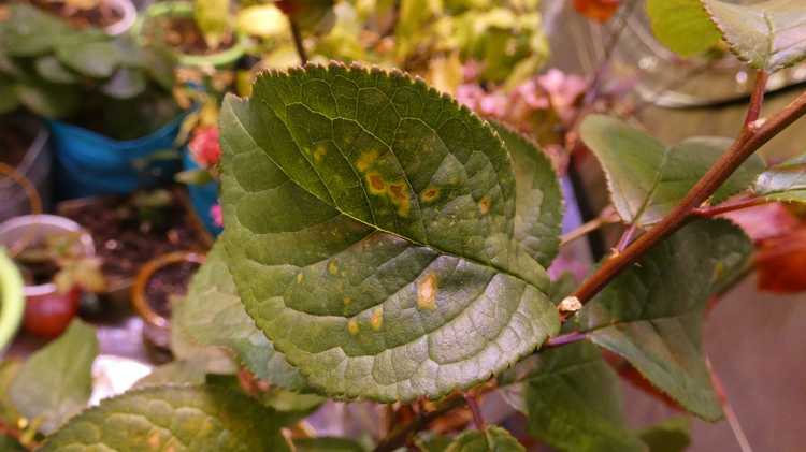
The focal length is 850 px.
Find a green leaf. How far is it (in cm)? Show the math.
Pixel: (378, 235)
Endpoints: (256, 84), (491, 374)
Apparent span = sqrt((491 - 256)**2 + (374 - 84)**2) = 373 px
Physical span ~ 6.3 cm
Depth = focal length * physical span / apparent span = 850 * 6.3 / 373 = 14.4 cm
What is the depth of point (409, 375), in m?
0.143
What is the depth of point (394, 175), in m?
0.141
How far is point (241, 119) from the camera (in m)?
0.145
